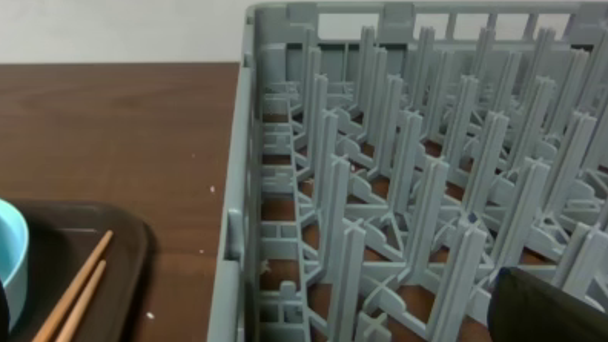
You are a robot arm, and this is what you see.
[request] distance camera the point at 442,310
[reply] approximately 268 millimeters
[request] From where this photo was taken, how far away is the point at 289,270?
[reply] approximately 316 millimeters
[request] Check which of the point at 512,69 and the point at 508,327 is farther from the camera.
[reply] the point at 512,69
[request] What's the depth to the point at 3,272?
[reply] approximately 285 millimeters
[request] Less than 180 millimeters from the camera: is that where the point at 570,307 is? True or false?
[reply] true
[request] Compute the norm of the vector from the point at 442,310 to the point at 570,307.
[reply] approximately 194 millimeters
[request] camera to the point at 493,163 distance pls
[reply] approximately 347 millimeters
